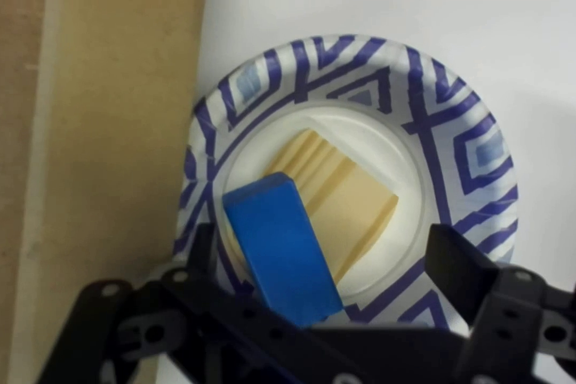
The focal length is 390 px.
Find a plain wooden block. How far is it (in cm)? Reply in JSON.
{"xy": [352, 194], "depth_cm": 19.4}
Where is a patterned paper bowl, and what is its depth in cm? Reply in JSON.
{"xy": [481, 147], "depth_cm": 16.2}
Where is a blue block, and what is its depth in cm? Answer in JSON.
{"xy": [282, 245], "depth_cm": 16.5}
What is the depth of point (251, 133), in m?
0.181
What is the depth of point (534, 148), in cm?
19.9
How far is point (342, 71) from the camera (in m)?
0.159
